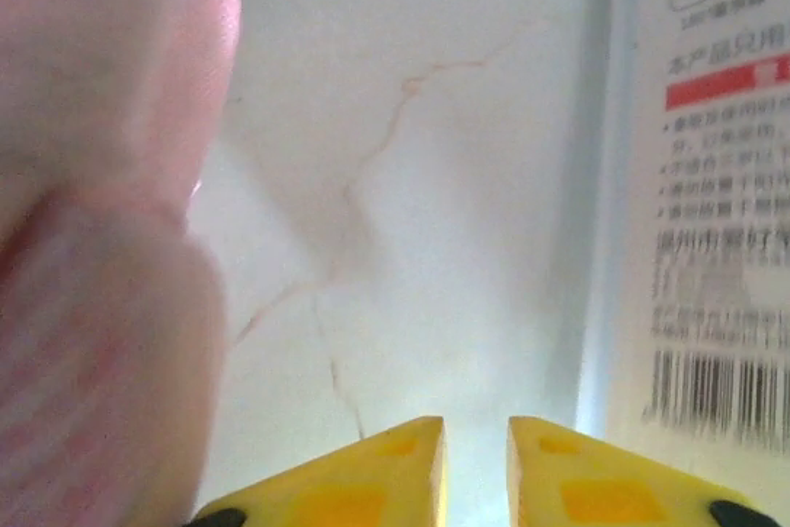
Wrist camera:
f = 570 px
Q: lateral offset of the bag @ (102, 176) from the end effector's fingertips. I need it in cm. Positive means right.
-6.0
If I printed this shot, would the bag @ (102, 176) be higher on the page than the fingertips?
yes
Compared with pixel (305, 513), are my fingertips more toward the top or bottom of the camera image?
top
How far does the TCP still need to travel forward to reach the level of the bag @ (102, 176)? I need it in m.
0.016
